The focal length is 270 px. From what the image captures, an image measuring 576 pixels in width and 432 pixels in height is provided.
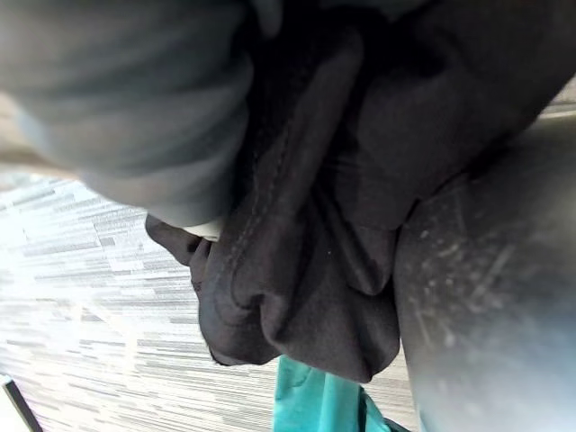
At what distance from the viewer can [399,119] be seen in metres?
0.065

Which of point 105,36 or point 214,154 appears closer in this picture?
point 105,36

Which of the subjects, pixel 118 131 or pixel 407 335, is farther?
pixel 407 335

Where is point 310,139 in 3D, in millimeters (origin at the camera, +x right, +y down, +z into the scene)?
(7, -21, 65)

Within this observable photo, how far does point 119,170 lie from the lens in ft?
0.210

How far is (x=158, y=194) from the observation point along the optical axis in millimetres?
69

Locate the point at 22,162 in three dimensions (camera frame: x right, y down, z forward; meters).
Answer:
(-0.074, -0.018, 0.077)

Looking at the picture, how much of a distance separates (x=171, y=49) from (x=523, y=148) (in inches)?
3.19

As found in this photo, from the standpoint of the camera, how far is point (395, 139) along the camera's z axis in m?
0.068

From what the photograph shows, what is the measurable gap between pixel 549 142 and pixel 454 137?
2.0 centimetres

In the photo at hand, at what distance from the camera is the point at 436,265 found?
0.232ft

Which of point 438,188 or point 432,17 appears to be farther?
point 438,188

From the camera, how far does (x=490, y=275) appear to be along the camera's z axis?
0.060m

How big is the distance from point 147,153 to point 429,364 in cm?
8.5

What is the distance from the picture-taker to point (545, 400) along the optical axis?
1.86 inches

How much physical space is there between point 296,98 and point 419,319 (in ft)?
0.214

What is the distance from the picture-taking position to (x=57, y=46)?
0.040m

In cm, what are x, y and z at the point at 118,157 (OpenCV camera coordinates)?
(-3.7, -1.5, 6.1)

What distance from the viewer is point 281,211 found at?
0.068m

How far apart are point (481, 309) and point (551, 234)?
20 millimetres

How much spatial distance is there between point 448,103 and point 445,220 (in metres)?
0.029
